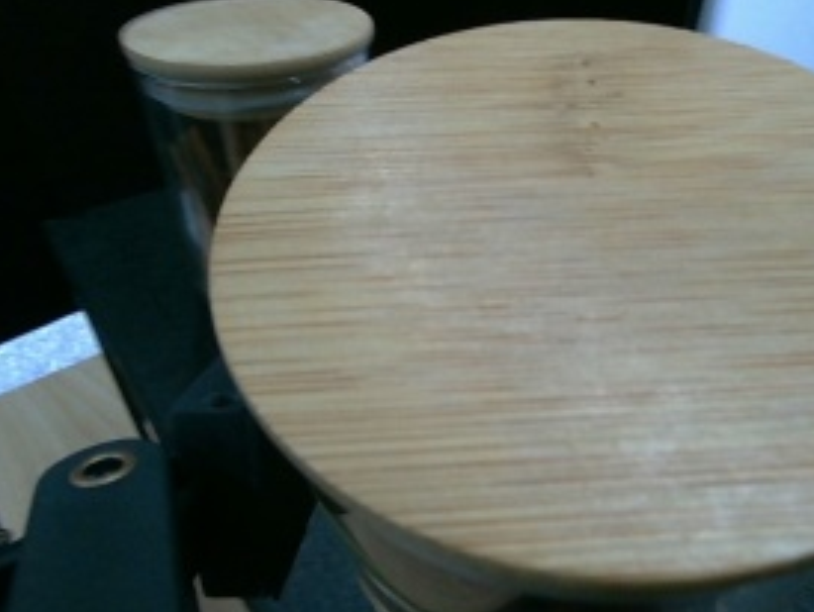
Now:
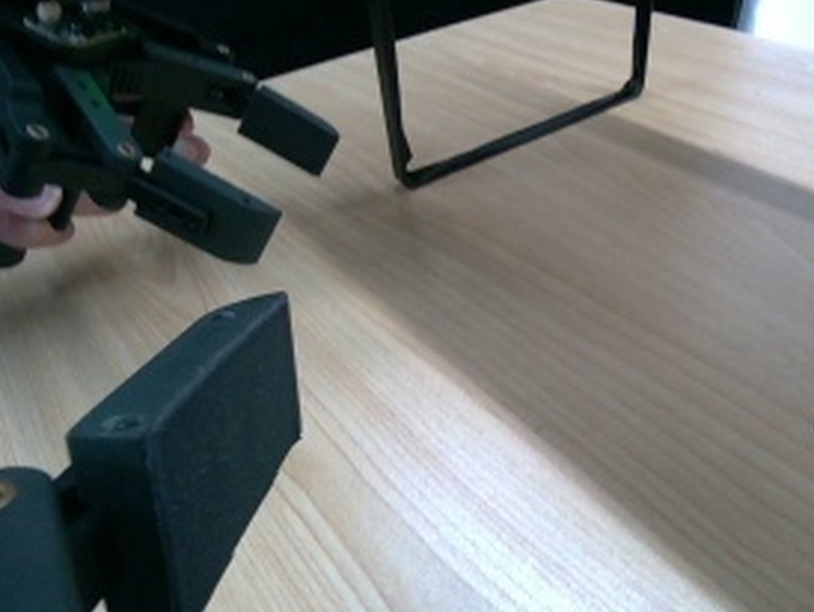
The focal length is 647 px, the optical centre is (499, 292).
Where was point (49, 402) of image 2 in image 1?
out of view
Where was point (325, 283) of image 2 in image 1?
out of view
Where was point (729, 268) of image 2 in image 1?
out of view
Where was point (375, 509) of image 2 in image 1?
out of view
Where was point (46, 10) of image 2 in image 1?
out of view
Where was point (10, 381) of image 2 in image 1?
out of view
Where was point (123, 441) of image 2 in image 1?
on the gripper
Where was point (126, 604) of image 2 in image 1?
on the gripper
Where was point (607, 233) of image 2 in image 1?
out of view
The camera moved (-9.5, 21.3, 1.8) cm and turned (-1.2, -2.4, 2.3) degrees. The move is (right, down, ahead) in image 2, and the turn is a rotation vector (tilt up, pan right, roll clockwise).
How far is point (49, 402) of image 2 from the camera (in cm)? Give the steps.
In image 1: out of view, so can't triangulate
Depth ~ 24.5 cm
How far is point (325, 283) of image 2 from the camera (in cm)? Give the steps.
In image 1: out of view, so can't triangulate
Depth ~ 29.5 cm
